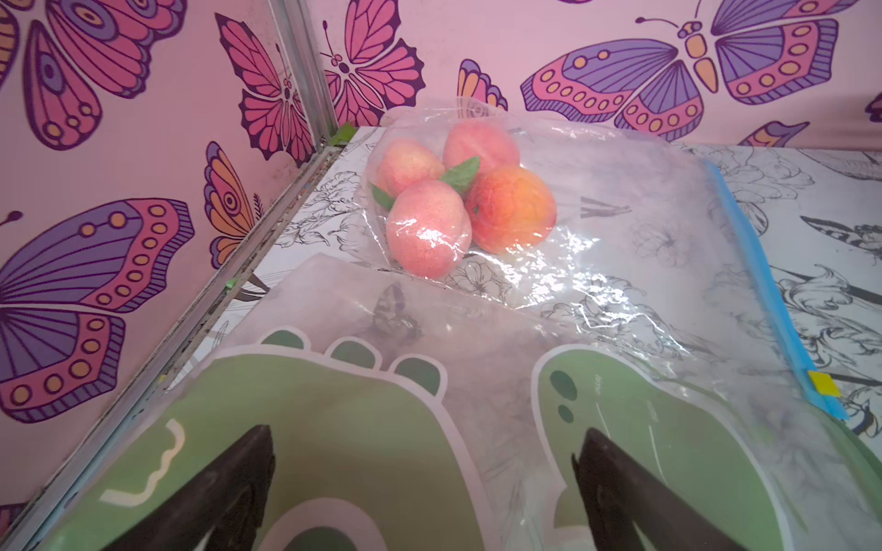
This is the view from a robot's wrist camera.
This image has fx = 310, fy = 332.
Query: How far does the peach located at (427, 224) sit from the gripper fingertips? (Unit: cm)
Result: approximately 14.7 cm
